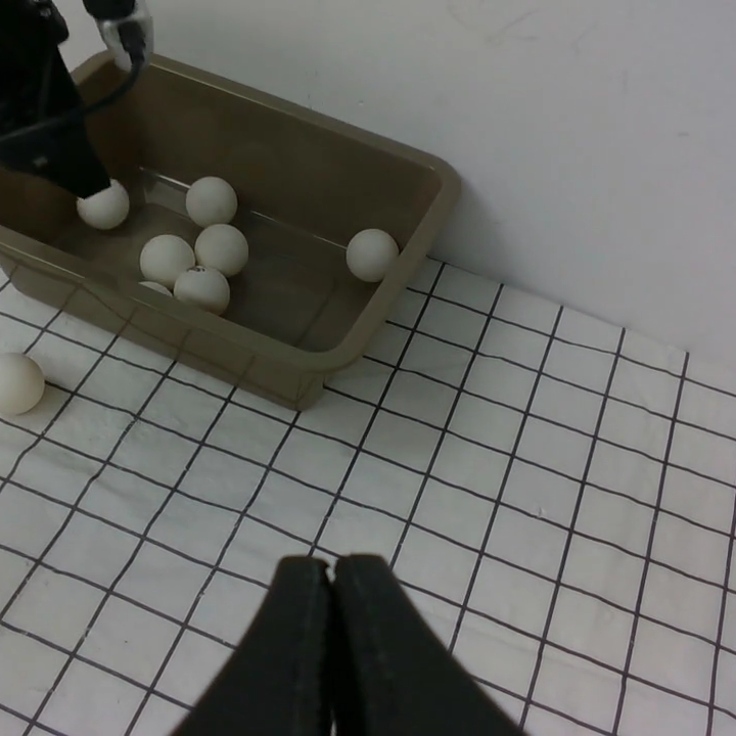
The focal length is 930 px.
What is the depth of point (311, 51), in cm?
65.6
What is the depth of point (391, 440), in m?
0.620
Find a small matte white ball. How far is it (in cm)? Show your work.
Location: (10, 371)
Edges: (12, 354), (12, 414)
Apparent span = 414 - 354 = 60 px
Real span: about 3.9 cm
Distance = focal length * real span / apparent span = 930 * 3.9 / 60 = 60.5 cm
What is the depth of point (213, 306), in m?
0.657
